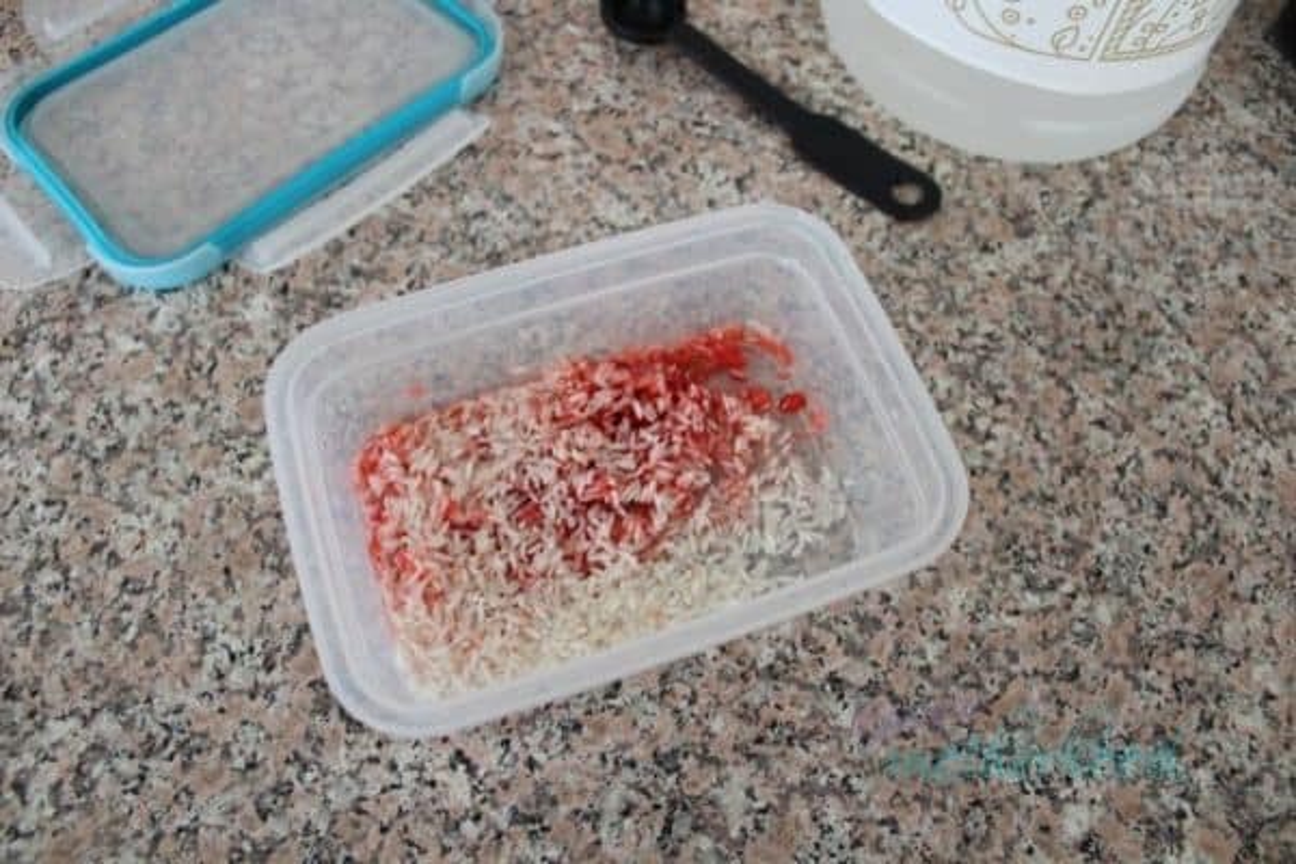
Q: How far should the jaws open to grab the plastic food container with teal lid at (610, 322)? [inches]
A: Somewhere near 4.3 inches.
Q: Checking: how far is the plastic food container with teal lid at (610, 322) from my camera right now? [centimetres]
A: Estimated at 48.1 centimetres.
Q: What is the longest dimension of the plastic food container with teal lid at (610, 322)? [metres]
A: Somewhere around 0.165 metres.
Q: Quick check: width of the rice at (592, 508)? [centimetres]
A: Around 7.0 centimetres across.
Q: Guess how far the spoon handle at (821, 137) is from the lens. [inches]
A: Somewhere near 20.1 inches.
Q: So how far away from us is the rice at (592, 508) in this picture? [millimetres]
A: Somewhere near 455 millimetres.
